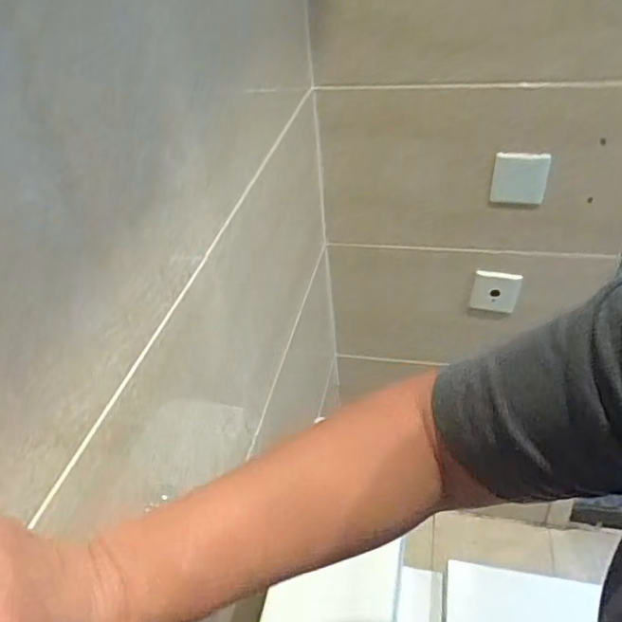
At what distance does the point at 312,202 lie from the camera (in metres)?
0.98

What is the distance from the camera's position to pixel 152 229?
17.93 inches

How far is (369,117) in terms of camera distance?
91.6 centimetres

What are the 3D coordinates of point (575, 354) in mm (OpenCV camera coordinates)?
(135, 22, 293)

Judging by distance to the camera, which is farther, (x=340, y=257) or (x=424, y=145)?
(x=340, y=257)

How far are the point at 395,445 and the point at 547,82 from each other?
2.333 feet

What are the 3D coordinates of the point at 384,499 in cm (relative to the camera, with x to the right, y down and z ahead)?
(4.4, 11.2, 34.1)

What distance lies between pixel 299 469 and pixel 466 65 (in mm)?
724

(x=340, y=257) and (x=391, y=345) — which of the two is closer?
(x=340, y=257)

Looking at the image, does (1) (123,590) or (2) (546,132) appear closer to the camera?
(1) (123,590)

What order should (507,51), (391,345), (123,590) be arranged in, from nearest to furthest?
(123,590)
(507,51)
(391,345)

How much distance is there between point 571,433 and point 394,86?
718 mm

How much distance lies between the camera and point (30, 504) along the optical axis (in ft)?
1.12

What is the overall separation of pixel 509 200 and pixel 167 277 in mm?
683

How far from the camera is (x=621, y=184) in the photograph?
91.9cm

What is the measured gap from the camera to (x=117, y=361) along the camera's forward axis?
0.41 metres

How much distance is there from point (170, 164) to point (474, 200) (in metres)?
0.65

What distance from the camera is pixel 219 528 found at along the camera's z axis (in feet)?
1.02

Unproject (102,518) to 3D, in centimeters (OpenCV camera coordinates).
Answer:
(-29.6, 29.5, 81.2)

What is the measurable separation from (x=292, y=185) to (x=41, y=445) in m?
0.63

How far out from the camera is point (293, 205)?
2.981 feet

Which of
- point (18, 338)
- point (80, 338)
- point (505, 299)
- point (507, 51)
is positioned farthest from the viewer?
point (505, 299)

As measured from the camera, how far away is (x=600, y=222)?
962mm
